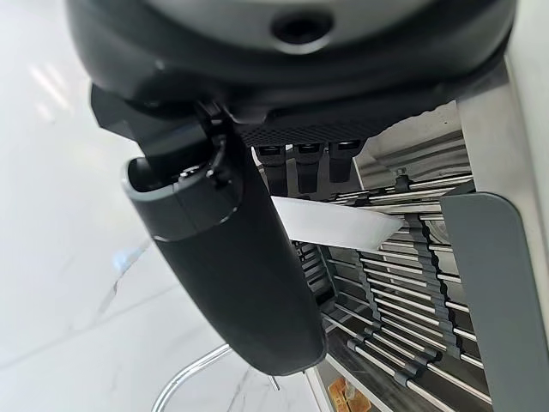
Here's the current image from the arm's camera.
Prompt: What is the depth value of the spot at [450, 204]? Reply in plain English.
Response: Around 0.132 metres.

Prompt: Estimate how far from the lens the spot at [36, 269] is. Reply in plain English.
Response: Around 0.422 metres.

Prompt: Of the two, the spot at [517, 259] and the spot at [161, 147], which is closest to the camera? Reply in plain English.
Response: It looks like the spot at [161, 147] is nearer.

